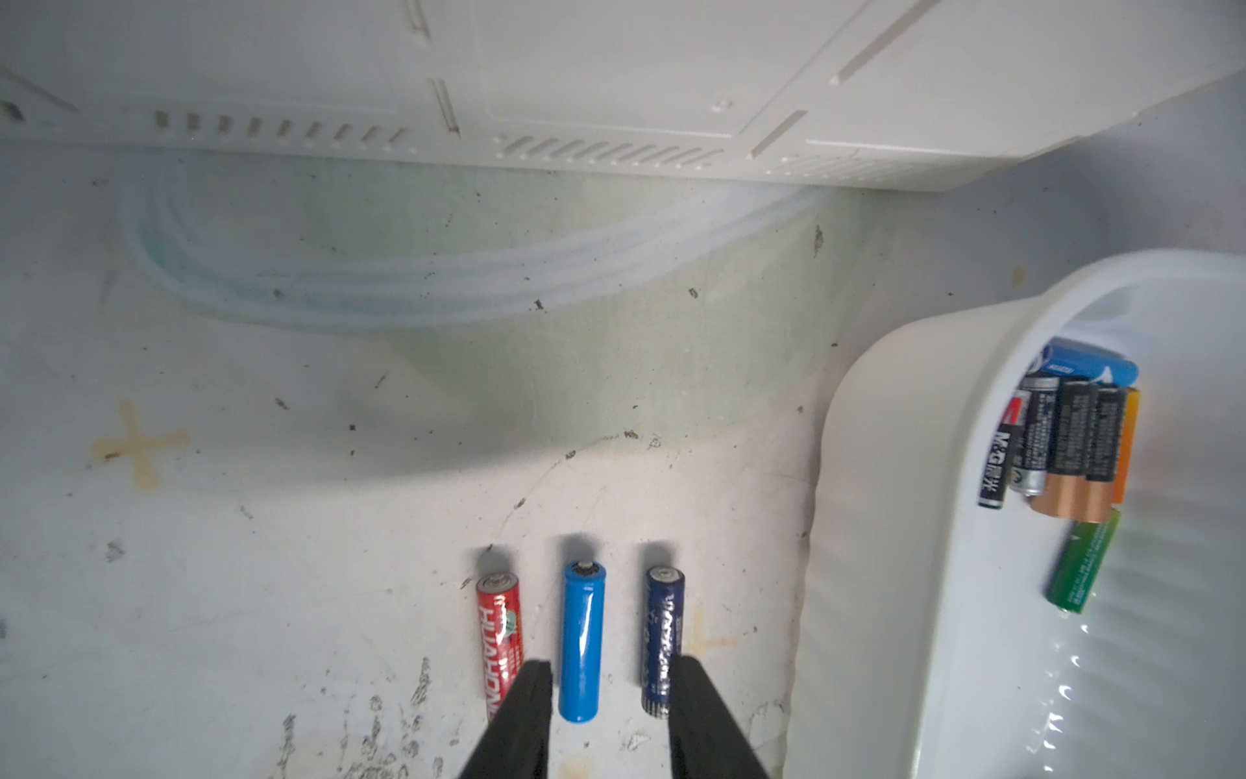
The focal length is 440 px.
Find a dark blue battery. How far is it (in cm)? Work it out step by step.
Location: (664, 612)
Edges: (659, 716), (666, 566)
Size in pixels = sqrt((666 - 659)^2 + (716 - 566)^2) = 150 px
Physical size: about 5.0 cm
Depth = focal length * physical size / size in pixels = 440 * 5.0 / 150 = 14.7 cm
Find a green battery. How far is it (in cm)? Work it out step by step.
Location: (1071, 585)
Edges: (1061, 607), (1096, 522)
Size in pixels = sqrt((1096 - 1061)^2 + (607 - 522)^2) = 92 px
Physical size: about 3.5 cm
Depth = focal length * physical size / size in pixels = 440 * 3.5 / 92 = 16.7 cm
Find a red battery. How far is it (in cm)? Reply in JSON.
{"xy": [500, 585], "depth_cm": 13.8}
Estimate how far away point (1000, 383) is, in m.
0.091
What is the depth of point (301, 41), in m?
0.073
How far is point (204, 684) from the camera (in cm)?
13.6
